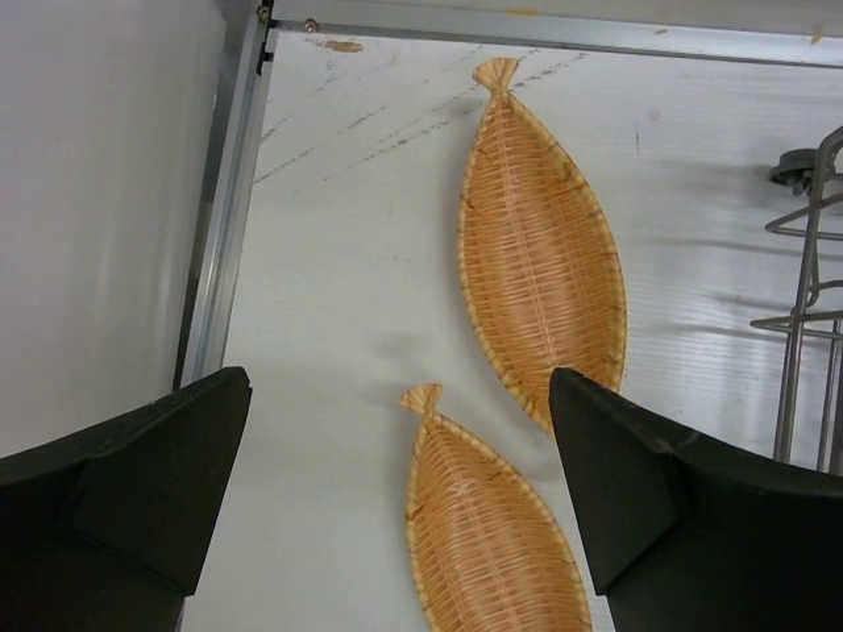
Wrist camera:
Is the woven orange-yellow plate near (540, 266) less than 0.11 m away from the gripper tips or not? No.
